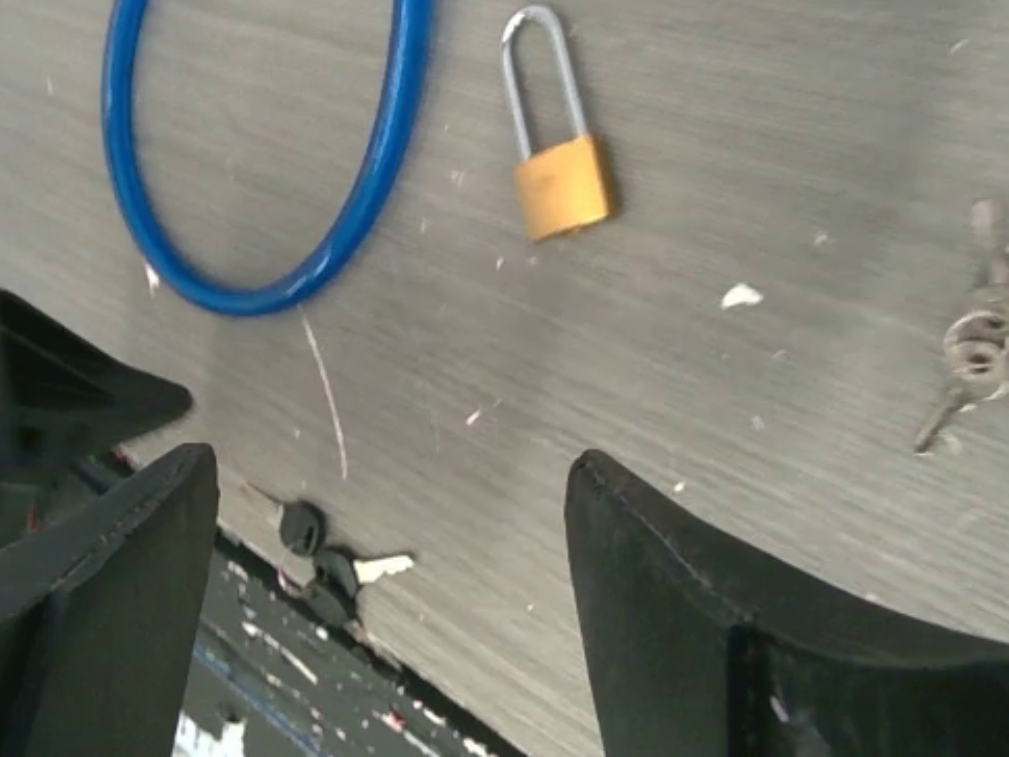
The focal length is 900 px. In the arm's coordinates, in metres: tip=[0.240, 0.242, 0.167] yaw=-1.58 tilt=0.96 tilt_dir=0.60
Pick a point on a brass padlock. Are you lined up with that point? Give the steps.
Brass padlock: pixel (558, 175)
Going straight down, the gripper lands at: (718, 362)
Gap right in the image ~ -0.047 m
Gap up in the image ~ 0.056 m
Image right, in the arm's axes = (cos(yaw), sin(yaw)) = (cos(-1.58), sin(-1.58)) = (-0.009, -1.000)
Image up, in the arm's axes = (-sin(yaw), cos(yaw)) = (1.000, -0.009)
Move = gap right * image right + gap up * image up = -0.047 * (-0.009, -1.000) + 0.056 * (1.000, -0.009) = (0.056, 0.046) m
Goal = tip + move = (0.240, 0.242) + (0.056, 0.046) = (0.296, 0.288) m
Length of the move = sqrt(0.056**2 + 0.046**2) = 0.072 m
Lined up (within 0.02 m)? 0.072 >= 0.02, so no
